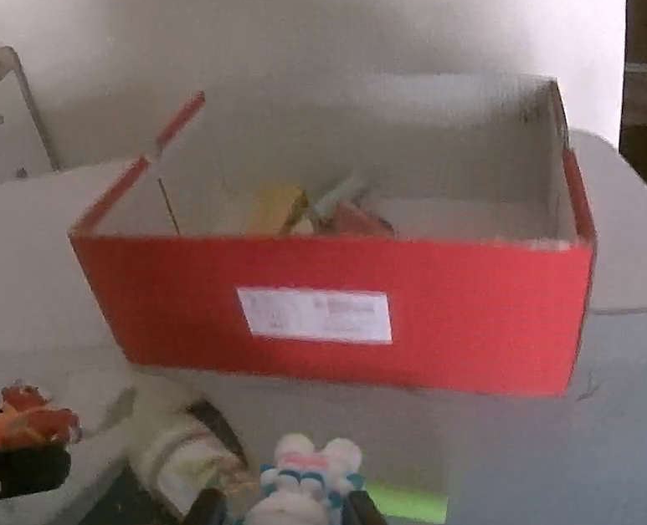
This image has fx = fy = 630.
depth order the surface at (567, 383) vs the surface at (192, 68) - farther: the surface at (192, 68)
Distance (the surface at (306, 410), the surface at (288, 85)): 25 centimetres
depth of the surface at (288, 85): 46 centimetres
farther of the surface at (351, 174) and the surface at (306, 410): the surface at (351, 174)
